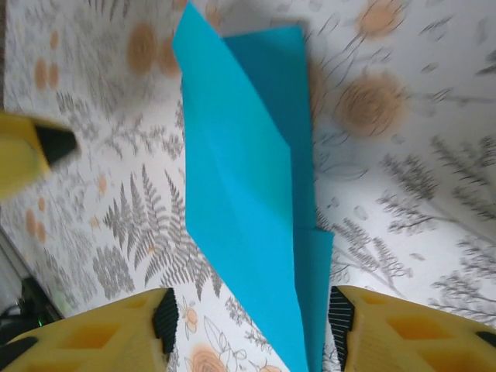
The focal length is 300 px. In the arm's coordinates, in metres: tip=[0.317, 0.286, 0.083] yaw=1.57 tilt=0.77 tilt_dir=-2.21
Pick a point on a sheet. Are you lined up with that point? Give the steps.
Sheet: at (401, 70)
Going straight down, the gripper lands at: (340, 254)
Offset right in the picture ≈ 0.030 m
Offset up in the picture ≈ 0.083 m
Picture right, in the arm's axes = (cos(yaw), sin(yaw)) = (cos(1.57), sin(1.57)) = (0.001, 1.000)
Picture up, in the arm's axes = (-sin(yaw), cos(yaw)) = (-1.000, 0.001)
Move = offset right × picture right + offset up × picture up = 0.030 × (0.001, 1.000) + 0.083 × (-1.000, 0.001) = (-0.083, 0.030) m
New position = tip + move = (0.317, 0.286) + (-0.083, 0.030) = (0.234, 0.316) m
Distance to move = √((-0.083)² + 0.030²) = 0.088 m
Lined up (within 0.02 m)? 0.088 ≥ 0.02, so no
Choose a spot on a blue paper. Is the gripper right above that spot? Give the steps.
Blue paper: at (250, 199)
Going straight down, the gripper lands at: (340, 254)
Offset right in the picture ≈ -0.032 m
Offset up in the picture ≈ 0.029 m
Picture right, in the arm's axes = (cos(yaw), sin(yaw)) = (cos(1.57), sin(1.57)) = (0.001, 1.000)
Picture up, in the arm's axes = (-sin(yaw), cos(yaw)) = (-1.000, 0.001)
Move = offset right × picture right + offset up × picture up = -0.032 × (0.001, 1.000) + 0.029 × (-1.000, 0.001) = (-0.029, -0.032) m
New position = tip + move = (0.317, 0.286) + (-0.029, -0.032) = (0.288, 0.254) m
Distance to move = √((-0.029)² + (-0.032)²) = 0.043 m
Lined up (within 0.02 m)? 0.043 ≥ 0.02, so no
